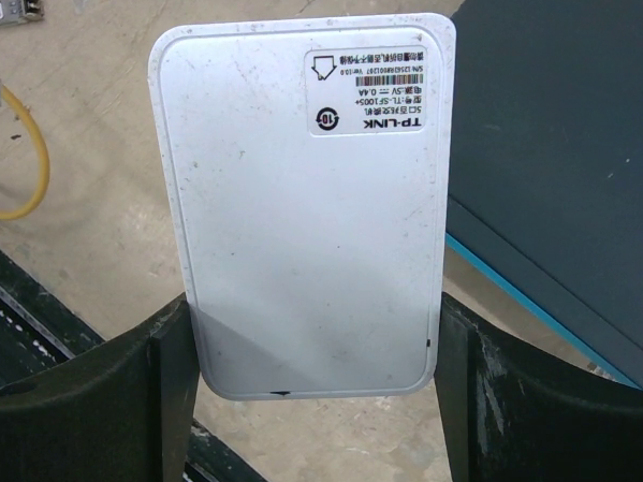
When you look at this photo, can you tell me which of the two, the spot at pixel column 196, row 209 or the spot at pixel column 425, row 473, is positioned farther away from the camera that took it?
the spot at pixel column 425, row 473

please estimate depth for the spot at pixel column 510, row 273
9.5 inches

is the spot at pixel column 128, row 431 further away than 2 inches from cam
yes

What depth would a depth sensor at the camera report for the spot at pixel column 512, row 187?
9.4 inches

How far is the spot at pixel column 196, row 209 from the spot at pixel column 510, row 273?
7.1 inches

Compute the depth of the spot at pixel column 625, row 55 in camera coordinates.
8.8 inches

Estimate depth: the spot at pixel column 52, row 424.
2.4 inches

